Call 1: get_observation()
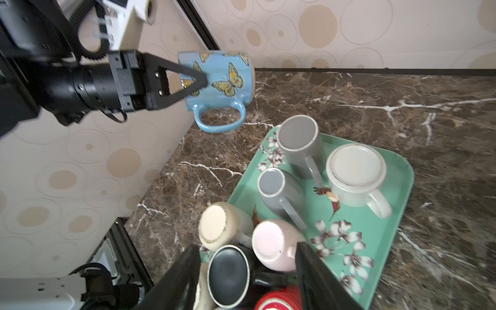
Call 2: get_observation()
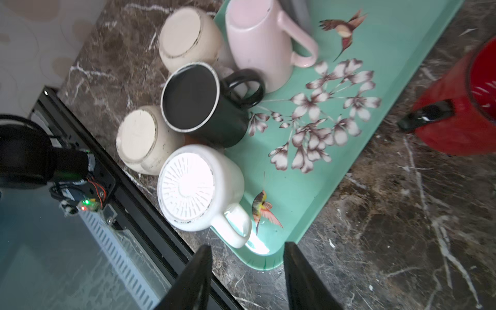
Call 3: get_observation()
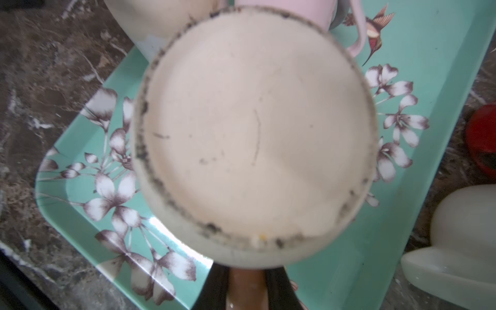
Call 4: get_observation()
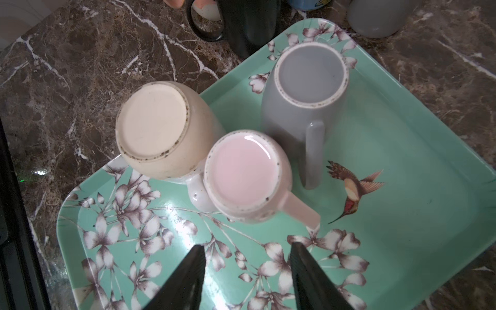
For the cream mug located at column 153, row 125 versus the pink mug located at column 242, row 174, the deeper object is the cream mug.
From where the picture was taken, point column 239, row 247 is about 20.2 cm away.
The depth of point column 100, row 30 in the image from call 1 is 21.8 cm.
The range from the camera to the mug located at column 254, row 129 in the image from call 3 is 4.8 cm.
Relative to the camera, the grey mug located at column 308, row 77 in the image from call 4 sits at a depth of 12.7 cm.
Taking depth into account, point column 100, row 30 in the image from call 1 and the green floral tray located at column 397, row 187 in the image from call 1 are 49.9 cm apart.
